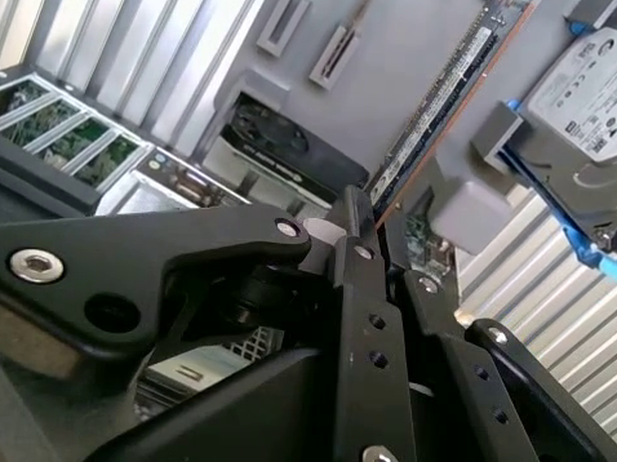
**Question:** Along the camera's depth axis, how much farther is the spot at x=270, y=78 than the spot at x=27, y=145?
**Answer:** 50 millimeters.

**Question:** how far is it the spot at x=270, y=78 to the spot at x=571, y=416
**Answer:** 280 millimeters.

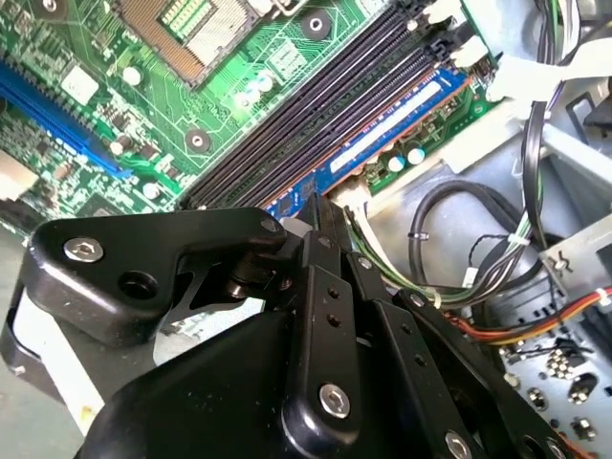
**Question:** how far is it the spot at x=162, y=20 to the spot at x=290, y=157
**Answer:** 77 millimeters.

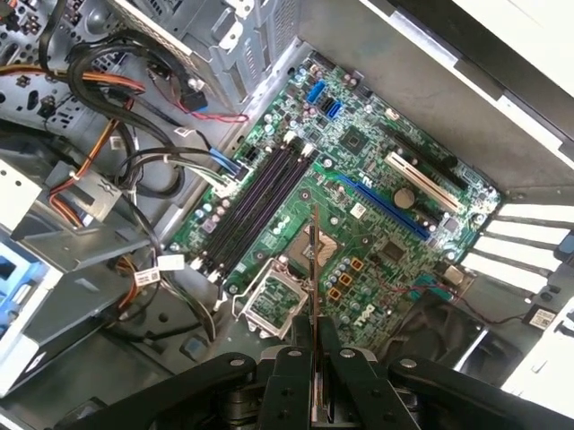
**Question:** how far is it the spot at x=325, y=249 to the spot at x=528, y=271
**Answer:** 169 millimeters.

